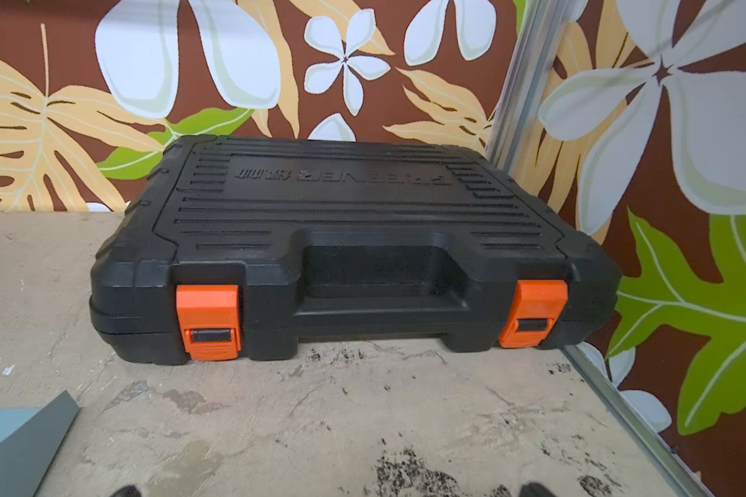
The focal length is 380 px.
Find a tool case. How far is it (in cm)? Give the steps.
Location: (275, 243)
Edges: (97, 254), (580, 233)
Apparent size = sqrt((580 - 97)**2 + (254 - 233)**2) = 483 px
Real size ~ 35.0 cm
Distance from the camera = focal length * real size / apparent size = 380 * 35.0 / 483 = 27.5 cm
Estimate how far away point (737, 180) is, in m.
0.258
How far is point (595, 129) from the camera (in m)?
0.374
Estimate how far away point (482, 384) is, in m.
0.278
